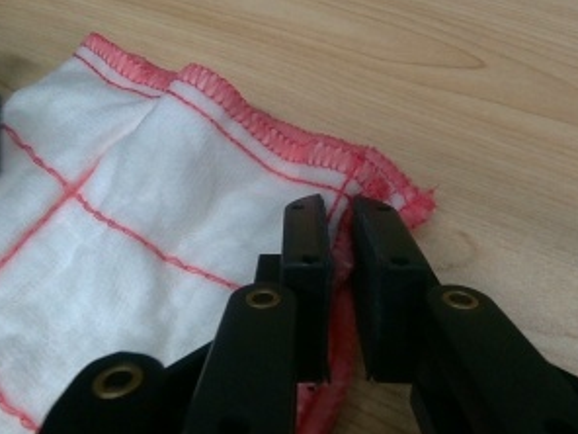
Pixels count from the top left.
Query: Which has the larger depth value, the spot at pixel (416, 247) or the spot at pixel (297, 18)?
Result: the spot at pixel (297, 18)
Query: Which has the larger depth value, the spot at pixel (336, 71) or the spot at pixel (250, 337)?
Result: the spot at pixel (336, 71)
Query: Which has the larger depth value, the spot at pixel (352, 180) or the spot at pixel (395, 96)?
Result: the spot at pixel (395, 96)
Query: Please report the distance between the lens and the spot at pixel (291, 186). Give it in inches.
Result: 4.0 inches
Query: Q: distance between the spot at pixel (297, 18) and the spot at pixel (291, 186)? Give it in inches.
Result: 3.3 inches
